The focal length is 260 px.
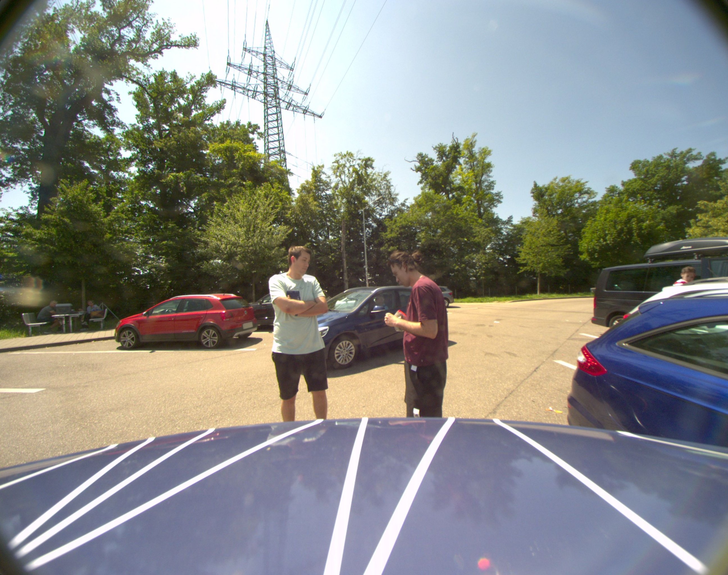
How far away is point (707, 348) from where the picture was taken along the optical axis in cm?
129

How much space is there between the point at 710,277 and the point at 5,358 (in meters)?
16.3

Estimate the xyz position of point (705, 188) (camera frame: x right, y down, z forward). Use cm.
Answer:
(5802, -1740, 4356)

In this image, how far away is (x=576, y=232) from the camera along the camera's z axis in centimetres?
3936

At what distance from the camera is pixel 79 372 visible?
564 centimetres

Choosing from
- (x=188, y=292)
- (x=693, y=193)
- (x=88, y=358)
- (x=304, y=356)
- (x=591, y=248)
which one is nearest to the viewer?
(x=304, y=356)

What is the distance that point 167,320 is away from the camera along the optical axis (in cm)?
698

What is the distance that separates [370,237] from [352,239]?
2342mm

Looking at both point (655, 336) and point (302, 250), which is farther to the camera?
point (302, 250)

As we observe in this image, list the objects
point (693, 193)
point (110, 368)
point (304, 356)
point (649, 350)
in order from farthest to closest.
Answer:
point (693, 193)
point (110, 368)
point (304, 356)
point (649, 350)

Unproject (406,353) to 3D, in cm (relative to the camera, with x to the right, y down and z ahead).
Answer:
(28, 42, 173)

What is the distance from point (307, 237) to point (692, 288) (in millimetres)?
23871

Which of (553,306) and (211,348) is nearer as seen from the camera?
(211,348)

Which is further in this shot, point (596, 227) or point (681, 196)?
point (681, 196)

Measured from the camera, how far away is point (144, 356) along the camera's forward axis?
687cm

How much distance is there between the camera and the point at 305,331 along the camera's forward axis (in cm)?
223

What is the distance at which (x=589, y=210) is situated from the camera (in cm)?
4172

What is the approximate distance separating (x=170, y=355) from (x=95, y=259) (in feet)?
30.8

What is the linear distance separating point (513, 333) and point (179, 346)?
10620 millimetres

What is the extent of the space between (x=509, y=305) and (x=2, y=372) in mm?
22391

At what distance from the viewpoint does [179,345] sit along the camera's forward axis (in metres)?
6.84

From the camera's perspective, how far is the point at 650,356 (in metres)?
1.49

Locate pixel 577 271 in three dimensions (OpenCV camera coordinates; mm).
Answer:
(29994, -2716, 36106)
